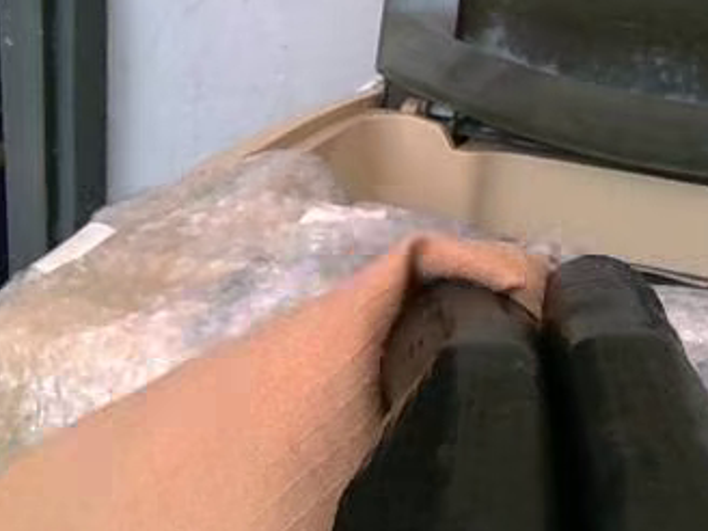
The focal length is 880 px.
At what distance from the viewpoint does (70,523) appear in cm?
9.3

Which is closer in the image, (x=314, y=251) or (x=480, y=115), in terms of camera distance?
(x=314, y=251)

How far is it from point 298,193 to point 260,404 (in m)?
0.32

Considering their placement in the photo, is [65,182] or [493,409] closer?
[493,409]

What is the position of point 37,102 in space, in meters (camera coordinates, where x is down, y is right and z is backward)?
(-0.152, -0.290, -0.848)

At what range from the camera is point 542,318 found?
0.280ft

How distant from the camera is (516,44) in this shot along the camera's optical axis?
59.6 cm

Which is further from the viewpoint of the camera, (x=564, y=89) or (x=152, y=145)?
(x=152, y=145)

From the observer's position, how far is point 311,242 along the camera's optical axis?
14.37 inches

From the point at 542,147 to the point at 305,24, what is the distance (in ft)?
1.12

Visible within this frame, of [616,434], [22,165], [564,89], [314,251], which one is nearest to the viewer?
[616,434]

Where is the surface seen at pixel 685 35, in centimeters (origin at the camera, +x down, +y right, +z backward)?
(-15.2, 21.9, -55.4)

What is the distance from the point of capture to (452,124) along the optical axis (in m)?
0.62

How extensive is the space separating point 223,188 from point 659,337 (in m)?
0.34

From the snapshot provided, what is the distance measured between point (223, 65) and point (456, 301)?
2.819ft

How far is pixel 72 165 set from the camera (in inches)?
36.10

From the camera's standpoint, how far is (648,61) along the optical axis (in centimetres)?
56.6

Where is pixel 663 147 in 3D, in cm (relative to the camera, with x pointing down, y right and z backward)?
(-7.9, 20.8, -56.7)

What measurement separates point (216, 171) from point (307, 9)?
480 mm

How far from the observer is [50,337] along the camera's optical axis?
13.50 inches

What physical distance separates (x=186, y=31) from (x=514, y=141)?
435mm

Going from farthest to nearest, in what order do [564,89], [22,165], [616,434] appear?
[22,165]
[564,89]
[616,434]

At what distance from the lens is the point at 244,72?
0.90 meters
